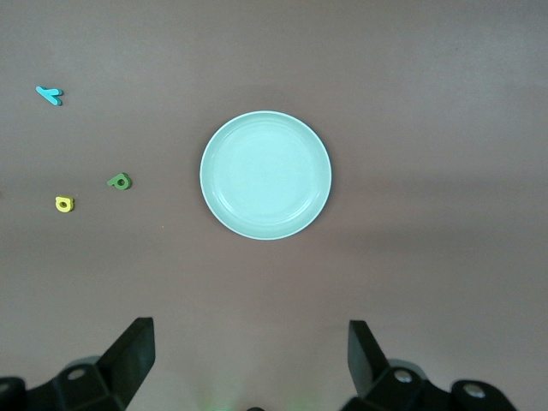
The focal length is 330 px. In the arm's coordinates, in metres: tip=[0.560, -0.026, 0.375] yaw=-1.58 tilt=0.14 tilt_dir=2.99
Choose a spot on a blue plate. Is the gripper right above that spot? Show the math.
Blue plate: pixel (265, 170)
Where the gripper would land: (271, 184)
Error right in the image ~ -0.009 m
Error up in the image ~ 0.022 m
Image right, in the arm's axes = (cos(yaw), sin(yaw)) = (cos(-1.58), sin(-1.58)) = (-0.009, -1.000)
Image up, in the arm's axes = (-sin(yaw), cos(yaw)) = (1.000, -0.009)
Move = error right * image right + error up * image up = -0.009 * (-0.009, -1.000) + 0.022 * (1.000, -0.009) = (0.022, 0.009) m
New position = tip + move = (0.560, -0.026) + (0.022, 0.009) = (0.582, -0.017) m
Distance to move = sqrt(0.022**2 + 0.009**2) = 0.024 m
Lined up (within 0.02 m)? 0.024 >= 0.02, so no
